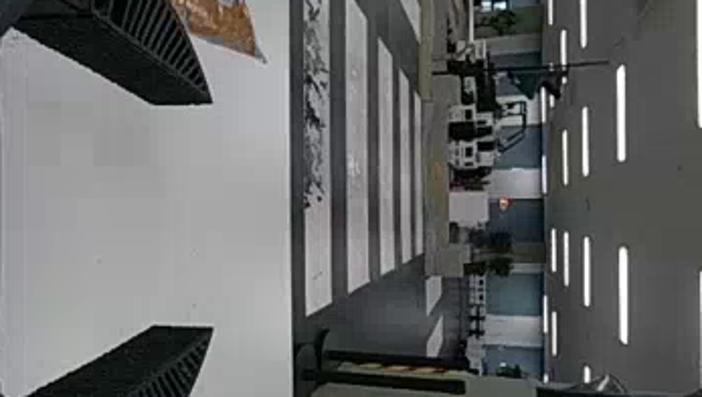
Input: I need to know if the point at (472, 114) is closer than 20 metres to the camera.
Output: yes
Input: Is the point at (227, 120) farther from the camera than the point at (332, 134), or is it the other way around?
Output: point at (332, 134)
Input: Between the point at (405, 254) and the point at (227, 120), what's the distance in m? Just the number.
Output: 4.77
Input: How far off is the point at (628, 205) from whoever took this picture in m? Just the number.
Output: 5.43
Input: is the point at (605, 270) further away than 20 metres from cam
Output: no
